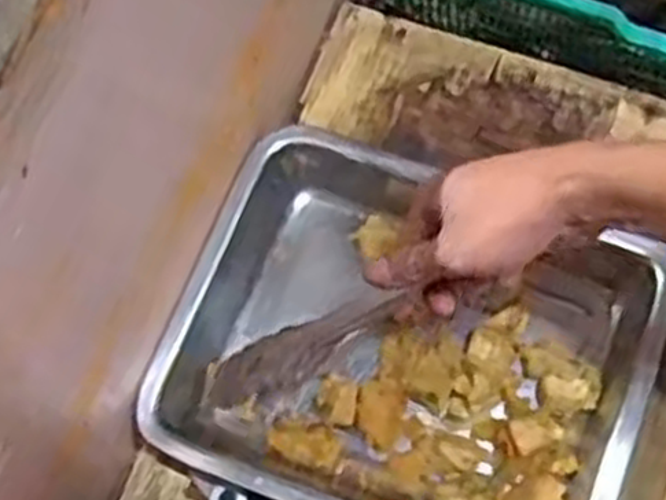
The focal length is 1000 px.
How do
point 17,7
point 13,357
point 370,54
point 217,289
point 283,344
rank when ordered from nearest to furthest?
1. point 17,7
2. point 13,357
3. point 283,344
4. point 217,289
5. point 370,54

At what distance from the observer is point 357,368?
2.203 feet

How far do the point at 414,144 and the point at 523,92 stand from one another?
3.50 inches

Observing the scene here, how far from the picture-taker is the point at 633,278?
2.222 ft

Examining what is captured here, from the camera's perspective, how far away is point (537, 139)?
2.405ft

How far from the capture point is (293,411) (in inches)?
25.94

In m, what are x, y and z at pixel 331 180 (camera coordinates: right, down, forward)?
(0.000, -0.047, 0.700)

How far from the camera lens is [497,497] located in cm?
61.6

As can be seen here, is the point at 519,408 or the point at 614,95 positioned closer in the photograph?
the point at 519,408

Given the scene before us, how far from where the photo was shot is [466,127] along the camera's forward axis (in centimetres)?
74.2

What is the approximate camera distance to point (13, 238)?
0.44 m

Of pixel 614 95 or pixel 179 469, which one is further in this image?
pixel 614 95

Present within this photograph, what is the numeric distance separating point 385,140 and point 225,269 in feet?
0.51

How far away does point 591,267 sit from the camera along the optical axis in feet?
2.25

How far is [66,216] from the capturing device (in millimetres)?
502

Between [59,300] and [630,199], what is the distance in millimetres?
290

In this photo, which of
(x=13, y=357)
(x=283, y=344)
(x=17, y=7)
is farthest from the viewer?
(x=283, y=344)

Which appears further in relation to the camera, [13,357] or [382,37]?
[382,37]

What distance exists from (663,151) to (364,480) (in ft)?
0.94

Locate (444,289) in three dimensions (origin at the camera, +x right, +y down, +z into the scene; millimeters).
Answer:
(67, 24, 596)

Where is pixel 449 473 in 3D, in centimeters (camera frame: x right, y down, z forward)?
(7.4, 14.2, 62.4)

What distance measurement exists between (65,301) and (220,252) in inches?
6.93

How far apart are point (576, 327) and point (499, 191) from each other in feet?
0.61
